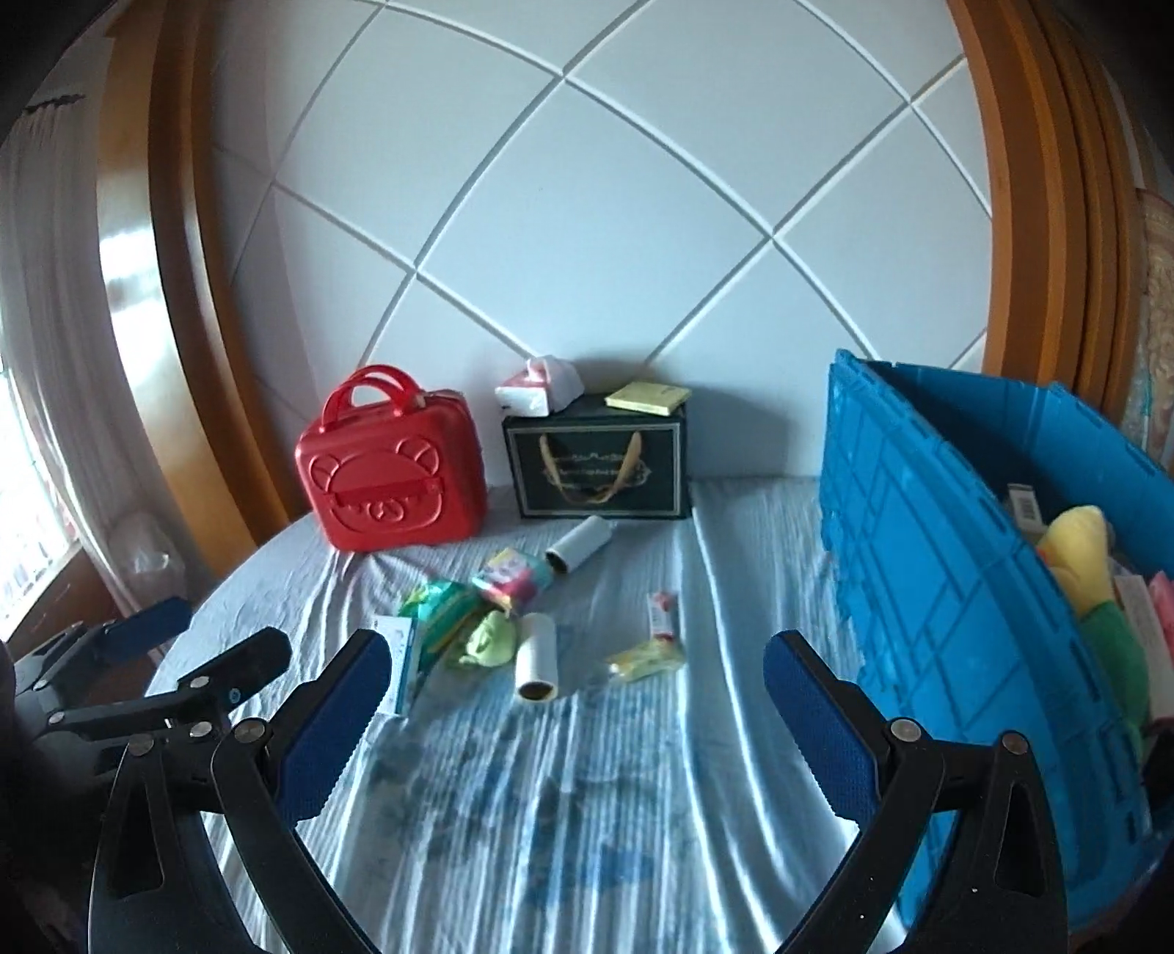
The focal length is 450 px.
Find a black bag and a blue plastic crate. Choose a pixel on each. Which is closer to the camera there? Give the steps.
Black bag: pixel (588, 459), depth ≈ 68.7 cm
Blue plastic crate: pixel (955, 627), depth ≈ 19.2 cm
Compare the depths: 19.2 < 68.7
Closer to the camera: blue plastic crate
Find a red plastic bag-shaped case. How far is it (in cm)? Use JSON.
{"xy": [393, 472], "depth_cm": 63.8}
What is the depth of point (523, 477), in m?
0.726
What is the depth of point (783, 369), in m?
0.693
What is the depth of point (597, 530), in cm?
66.7
